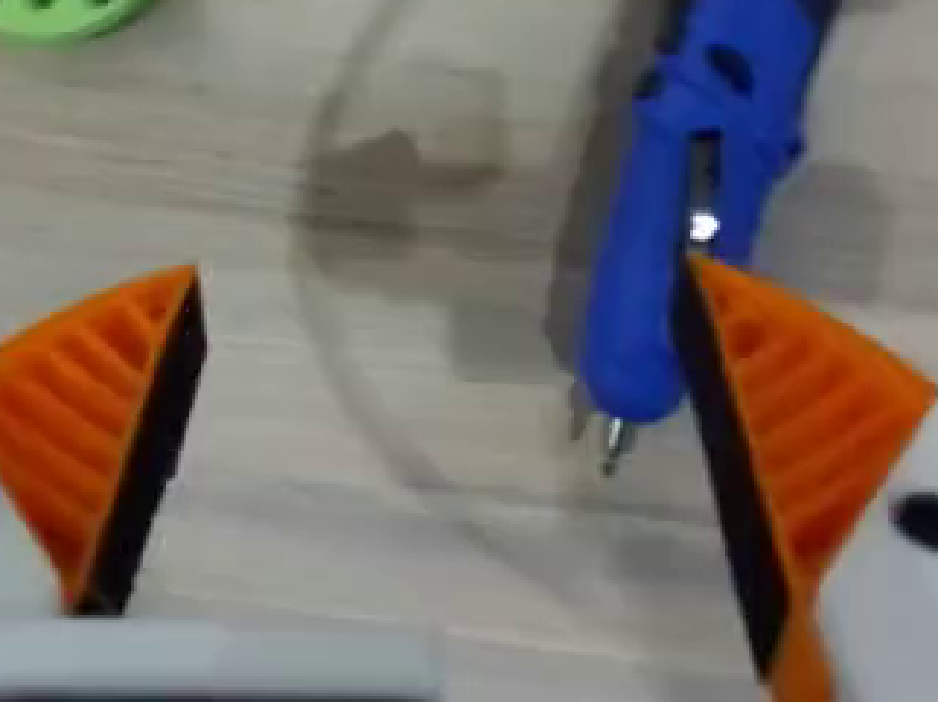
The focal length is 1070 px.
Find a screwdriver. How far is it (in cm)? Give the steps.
Location: (744, 21)
Edge pixels: (646, 73), (801, 113)
Size in the image = sqrt((801 - 646)**2 + (113 - 73)**2) = 160 px
Real size ~ 4.7 cm
Depth = focal length * real size / size in the image = 1070 * 4.7 / 160 = 31.4 cm
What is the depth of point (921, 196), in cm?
35.3
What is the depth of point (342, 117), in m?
0.362
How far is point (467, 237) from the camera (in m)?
0.367
